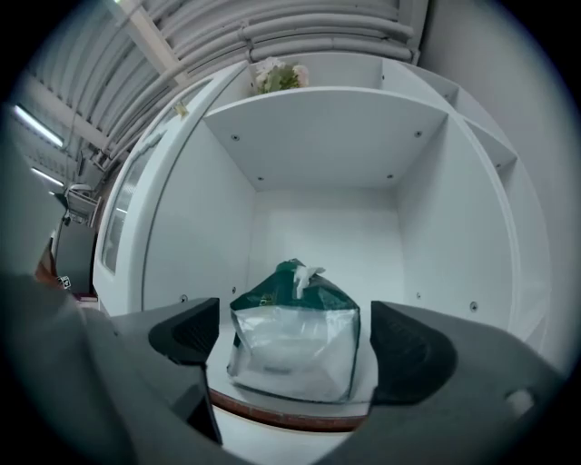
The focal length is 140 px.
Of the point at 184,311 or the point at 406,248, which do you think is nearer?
the point at 184,311

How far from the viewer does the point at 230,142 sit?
0.22m

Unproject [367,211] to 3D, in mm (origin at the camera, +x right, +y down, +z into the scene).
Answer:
(198, -50, 332)

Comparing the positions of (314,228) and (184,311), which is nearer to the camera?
(184,311)

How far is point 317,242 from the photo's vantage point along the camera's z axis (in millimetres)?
335

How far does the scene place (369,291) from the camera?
28.4cm

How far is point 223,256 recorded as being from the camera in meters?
0.24

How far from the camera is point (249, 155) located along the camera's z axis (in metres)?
0.26

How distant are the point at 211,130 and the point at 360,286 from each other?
442 millimetres

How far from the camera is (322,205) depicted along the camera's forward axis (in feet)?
1.17

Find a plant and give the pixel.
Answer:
(278, 74)

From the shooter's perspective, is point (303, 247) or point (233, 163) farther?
point (303, 247)

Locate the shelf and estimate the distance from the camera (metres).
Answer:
(326, 126), 0.197 metres

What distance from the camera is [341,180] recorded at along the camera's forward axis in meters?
0.33

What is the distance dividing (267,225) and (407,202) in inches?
14.36

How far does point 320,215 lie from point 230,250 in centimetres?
23.4

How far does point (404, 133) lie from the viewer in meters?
0.18

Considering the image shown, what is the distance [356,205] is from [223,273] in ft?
1.15

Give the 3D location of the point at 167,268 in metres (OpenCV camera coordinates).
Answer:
(-0.148, 0.046, 0.127)
